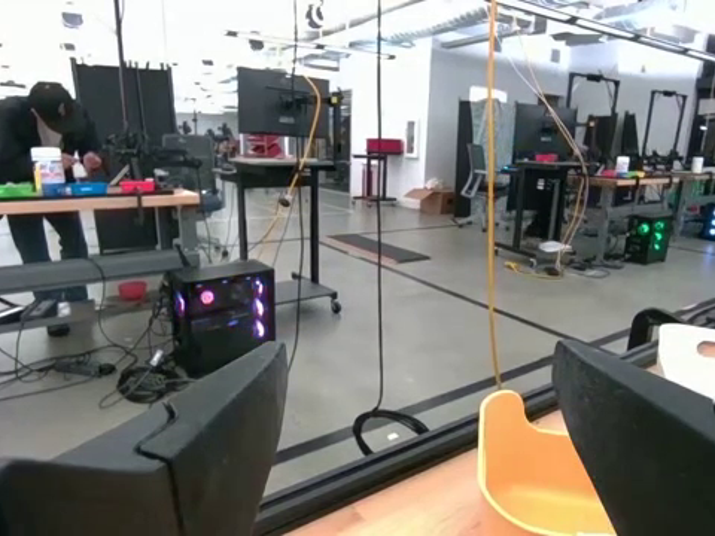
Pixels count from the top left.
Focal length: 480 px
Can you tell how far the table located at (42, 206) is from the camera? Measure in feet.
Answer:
The camera is 4.6 feet from the table located at (42, 206).
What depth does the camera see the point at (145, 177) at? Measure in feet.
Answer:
Around 5.8 feet.
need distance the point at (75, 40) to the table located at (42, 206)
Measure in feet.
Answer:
They're about 9.0 feet apart.
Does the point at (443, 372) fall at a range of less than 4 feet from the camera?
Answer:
No.
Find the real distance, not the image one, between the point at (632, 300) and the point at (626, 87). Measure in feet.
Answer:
Best guess: 9.3 feet.
